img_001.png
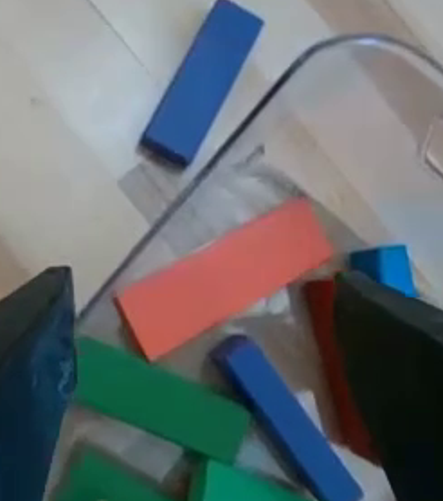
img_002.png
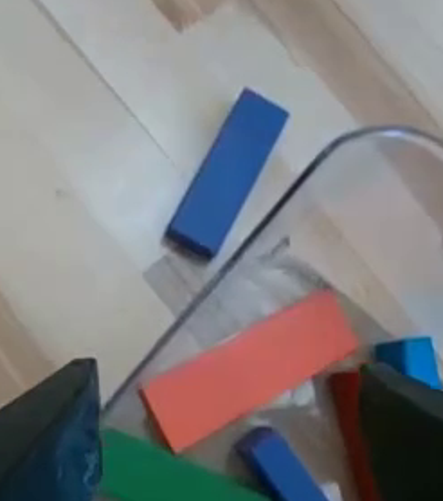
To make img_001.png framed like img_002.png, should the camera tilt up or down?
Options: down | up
up
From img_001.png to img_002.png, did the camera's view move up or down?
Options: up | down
up
